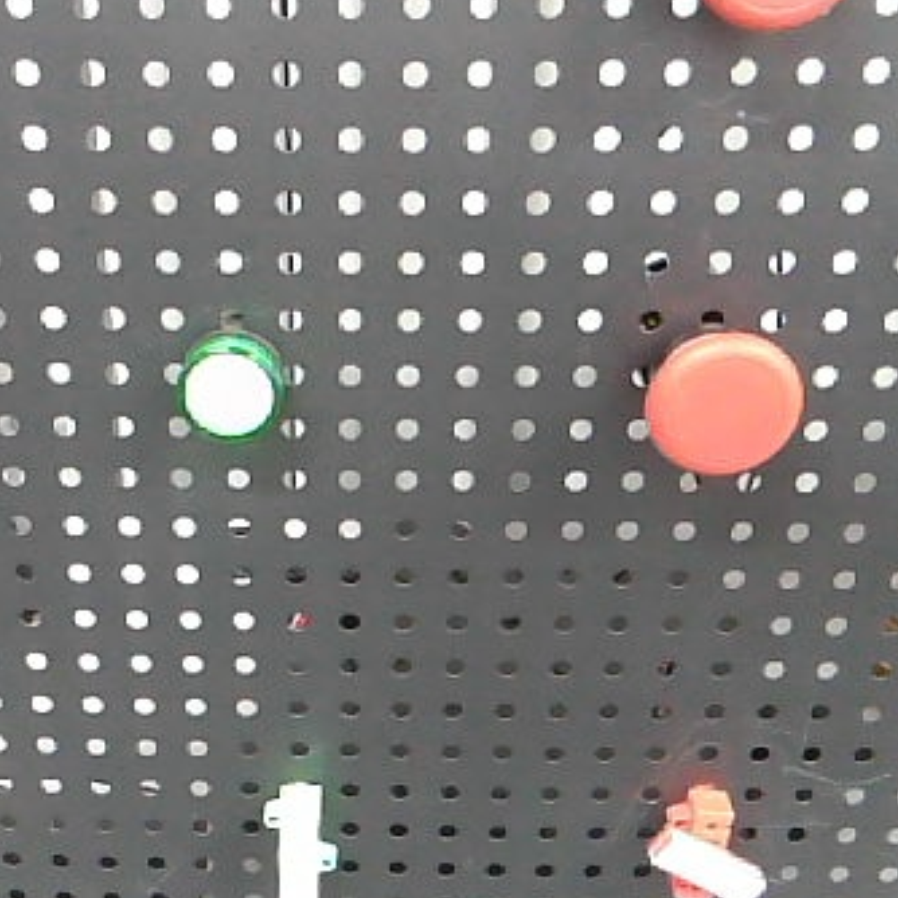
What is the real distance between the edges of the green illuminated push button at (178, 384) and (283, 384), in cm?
2.8
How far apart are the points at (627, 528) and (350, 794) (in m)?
0.124
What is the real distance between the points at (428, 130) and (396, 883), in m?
0.244
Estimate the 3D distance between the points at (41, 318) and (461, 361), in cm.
11.2
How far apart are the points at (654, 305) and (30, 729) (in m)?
0.227
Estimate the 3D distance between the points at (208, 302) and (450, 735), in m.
0.154
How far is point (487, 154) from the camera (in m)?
0.329
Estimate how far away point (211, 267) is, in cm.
34.5
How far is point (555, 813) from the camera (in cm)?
41.9
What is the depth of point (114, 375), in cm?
35.8
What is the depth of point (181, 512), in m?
0.377
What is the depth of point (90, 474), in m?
0.371
